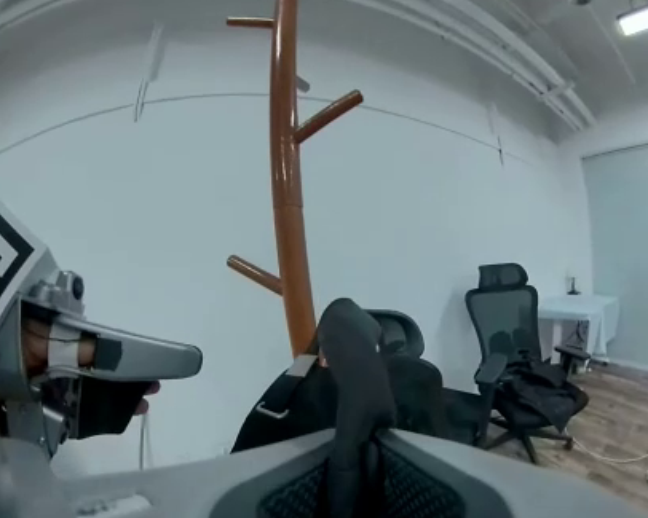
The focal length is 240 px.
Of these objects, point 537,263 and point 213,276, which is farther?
point 537,263

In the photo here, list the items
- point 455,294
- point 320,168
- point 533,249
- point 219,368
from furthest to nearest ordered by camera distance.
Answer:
point 533,249 > point 455,294 > point 320,168 > point 219,368

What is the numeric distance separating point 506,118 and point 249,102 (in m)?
2.126

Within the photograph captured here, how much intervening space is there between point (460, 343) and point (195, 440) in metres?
1.676

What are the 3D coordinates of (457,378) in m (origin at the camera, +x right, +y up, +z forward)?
(0.912, -0.819, 1.356)

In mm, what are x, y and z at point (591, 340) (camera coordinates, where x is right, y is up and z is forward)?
(1930, -510, 1020)

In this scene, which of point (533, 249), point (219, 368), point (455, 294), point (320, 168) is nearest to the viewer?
point (219, 368)

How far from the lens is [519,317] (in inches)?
44.18

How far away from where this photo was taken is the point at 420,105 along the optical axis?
56.32 inches

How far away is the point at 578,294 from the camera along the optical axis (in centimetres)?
173.0

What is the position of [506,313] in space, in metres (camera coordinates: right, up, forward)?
(1.090, -0.294, 1.154)

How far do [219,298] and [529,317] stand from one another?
5.613 feet

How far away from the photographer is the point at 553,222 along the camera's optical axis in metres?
1.787

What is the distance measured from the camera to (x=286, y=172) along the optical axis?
0.255 m

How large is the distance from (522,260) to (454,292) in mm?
880

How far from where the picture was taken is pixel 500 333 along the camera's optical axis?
1.122 meters

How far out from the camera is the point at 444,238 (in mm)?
1385

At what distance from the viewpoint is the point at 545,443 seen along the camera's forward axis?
2.553 feet

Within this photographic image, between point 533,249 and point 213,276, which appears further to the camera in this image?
point 533,249

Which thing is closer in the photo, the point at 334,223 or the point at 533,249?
the point at 334,223

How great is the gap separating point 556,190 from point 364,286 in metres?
2.490

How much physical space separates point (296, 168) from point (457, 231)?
1.460 meters

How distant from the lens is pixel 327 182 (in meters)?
1.217
